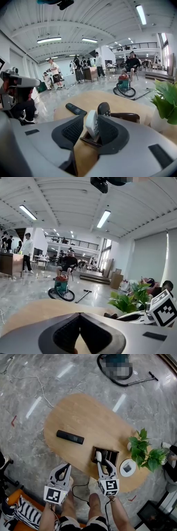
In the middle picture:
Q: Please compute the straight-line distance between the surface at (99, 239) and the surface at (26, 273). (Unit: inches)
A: 195 in
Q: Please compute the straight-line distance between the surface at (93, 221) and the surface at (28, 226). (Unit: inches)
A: 160 in
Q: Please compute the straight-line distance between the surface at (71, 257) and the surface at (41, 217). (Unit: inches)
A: 115 in
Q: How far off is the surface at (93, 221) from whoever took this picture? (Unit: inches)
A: 123 in
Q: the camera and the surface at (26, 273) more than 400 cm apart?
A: no
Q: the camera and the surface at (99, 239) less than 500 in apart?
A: yes
